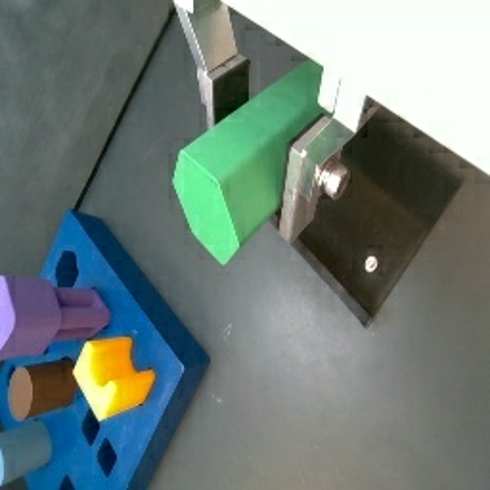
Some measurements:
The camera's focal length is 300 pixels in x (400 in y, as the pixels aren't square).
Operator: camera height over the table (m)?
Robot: 0.294 m.
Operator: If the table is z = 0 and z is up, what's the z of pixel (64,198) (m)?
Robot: 0.019 m.
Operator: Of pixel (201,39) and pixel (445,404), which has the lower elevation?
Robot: Pixel (445,404).
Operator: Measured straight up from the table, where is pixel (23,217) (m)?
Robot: 0.045 m.
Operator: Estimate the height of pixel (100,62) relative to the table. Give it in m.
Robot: 0.042 m.
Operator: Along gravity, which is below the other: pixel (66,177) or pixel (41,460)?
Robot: Pixel (66,177).
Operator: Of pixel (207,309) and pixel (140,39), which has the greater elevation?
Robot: Pixel (140,39).
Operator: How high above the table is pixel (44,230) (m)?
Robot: 0.023 m.
